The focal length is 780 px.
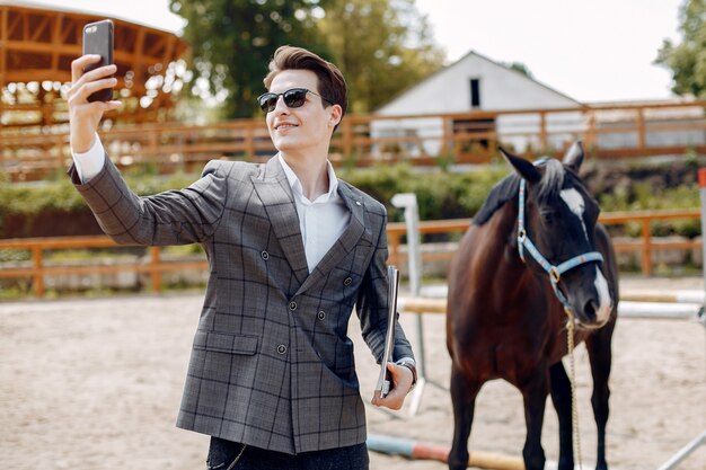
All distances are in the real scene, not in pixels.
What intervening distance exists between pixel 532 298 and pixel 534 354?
246 mm

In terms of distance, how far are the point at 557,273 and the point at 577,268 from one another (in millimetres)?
81

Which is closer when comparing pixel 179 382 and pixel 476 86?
pixel 179 382

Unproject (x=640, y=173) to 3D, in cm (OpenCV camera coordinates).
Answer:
(576, -124, 1572)

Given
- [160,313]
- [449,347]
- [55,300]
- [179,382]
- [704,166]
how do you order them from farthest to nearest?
[704,166], [55,300], [160,313], [179,382], [449,347]

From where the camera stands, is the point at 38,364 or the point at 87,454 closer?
the point at 87,454

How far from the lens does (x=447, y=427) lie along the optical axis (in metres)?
5.28

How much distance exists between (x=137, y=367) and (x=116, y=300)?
4826mm

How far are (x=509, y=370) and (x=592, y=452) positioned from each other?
159cm

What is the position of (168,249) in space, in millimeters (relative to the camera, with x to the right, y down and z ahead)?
(-3397, 270, 14438)

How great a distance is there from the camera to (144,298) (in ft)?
39.6

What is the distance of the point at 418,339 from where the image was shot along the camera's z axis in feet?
20.7

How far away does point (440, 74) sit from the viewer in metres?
27.4

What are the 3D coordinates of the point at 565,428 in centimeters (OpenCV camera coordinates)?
(110, 100, 405)

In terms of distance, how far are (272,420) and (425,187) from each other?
532 inches

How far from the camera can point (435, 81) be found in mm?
27453

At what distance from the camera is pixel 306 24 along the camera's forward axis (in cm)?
2805

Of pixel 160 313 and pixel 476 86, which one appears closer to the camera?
pixel 160 313

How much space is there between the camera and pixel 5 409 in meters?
5.80

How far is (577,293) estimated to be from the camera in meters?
2.99

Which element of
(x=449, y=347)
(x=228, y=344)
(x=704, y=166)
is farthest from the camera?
(x=704, y=166)

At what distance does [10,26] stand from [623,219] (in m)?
18.0

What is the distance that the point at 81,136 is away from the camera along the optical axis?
60.0 inches
